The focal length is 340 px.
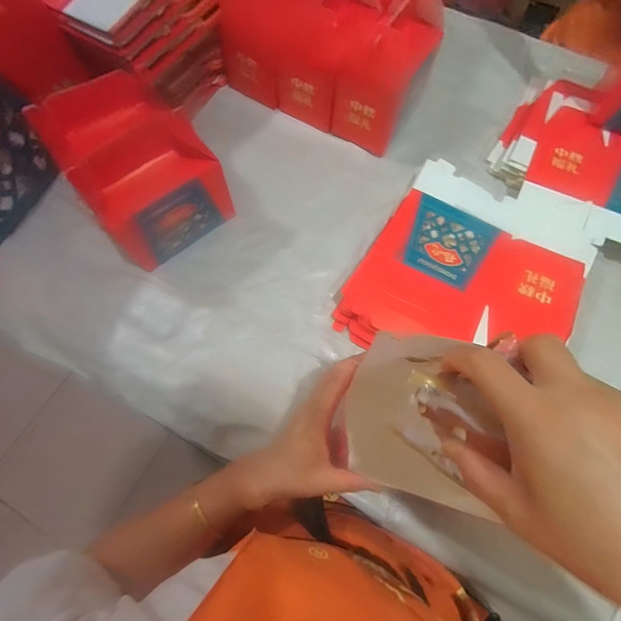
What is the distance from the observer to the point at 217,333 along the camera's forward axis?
0.484 meters

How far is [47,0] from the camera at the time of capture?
0.472 metres

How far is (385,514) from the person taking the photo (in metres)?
0.407

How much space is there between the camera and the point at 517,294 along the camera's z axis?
46.8 cm

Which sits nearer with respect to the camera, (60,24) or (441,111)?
(60,24)

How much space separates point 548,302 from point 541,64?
55.5 centimetres

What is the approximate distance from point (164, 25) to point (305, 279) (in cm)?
42.7

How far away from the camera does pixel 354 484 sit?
0.331 m

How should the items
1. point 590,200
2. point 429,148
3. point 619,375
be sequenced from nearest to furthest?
point 619,375 < point 590,200 < point 429,148

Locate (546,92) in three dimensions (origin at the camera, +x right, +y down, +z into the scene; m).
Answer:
(0.411, -0.381, 0.595)

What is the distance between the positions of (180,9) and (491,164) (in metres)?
0.548

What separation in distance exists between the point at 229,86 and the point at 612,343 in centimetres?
77.6

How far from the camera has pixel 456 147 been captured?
2.030ft

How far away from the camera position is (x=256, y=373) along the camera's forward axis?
0.471 metres

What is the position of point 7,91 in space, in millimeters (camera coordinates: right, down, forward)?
(-385, -278, 430)

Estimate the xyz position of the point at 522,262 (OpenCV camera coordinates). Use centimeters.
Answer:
(29.9, -6.7, 48.2)

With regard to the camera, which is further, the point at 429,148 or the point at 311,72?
the point at 429,148

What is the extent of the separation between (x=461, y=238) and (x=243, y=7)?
482mm

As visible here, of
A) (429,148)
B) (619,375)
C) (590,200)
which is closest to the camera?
(619,375)

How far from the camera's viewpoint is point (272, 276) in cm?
51.6

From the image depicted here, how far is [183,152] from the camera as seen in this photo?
425mm

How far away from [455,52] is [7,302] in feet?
3.347

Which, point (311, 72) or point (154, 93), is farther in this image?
point (311, 72)
